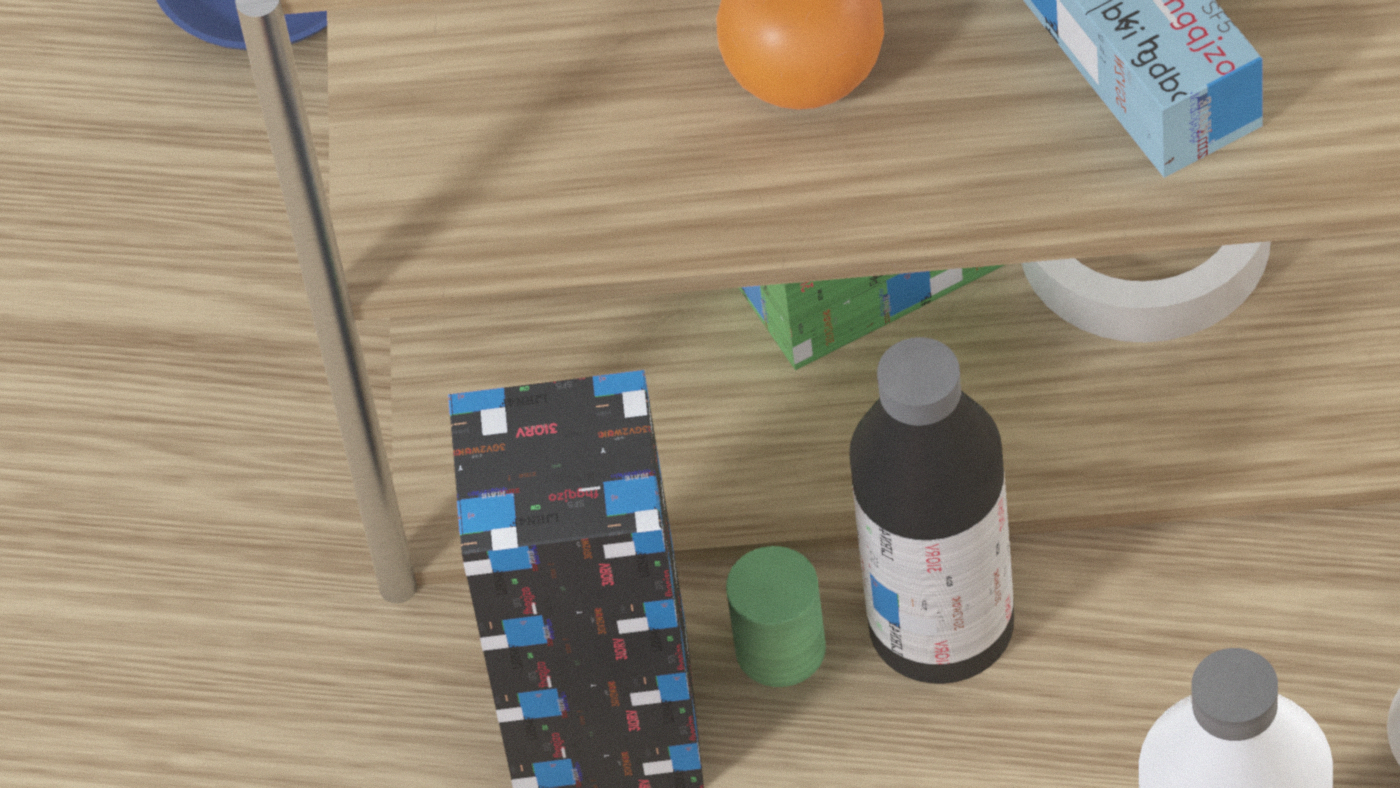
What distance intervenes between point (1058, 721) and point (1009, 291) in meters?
0.196

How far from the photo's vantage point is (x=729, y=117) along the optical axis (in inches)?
84.27

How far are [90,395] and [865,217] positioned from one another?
385 millimetres

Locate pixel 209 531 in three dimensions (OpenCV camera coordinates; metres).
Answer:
(-0.195, 0.055, 2.290)

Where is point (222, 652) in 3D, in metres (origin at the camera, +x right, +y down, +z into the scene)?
(-0.187, 0.101, 2.258)

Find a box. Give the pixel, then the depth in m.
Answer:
(576,583), 2.076 m

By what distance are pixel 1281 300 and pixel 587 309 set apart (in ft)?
0.915

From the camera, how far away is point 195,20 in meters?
2.421

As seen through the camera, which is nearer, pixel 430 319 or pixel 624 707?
pixel 624 707

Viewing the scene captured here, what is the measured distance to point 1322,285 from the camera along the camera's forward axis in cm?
230.0

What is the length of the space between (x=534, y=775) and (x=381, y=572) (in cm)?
11.5

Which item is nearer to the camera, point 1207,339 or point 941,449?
point 941,449

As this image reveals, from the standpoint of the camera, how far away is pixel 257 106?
94.74 inches

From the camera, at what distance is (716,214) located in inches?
83.32

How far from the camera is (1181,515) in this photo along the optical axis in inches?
88.65

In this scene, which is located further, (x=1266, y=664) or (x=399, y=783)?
(x=399, y=783)

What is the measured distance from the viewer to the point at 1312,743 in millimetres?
2028

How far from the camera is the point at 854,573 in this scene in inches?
88.74

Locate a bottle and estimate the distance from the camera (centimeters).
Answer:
(932,520), 212.6 centimeters
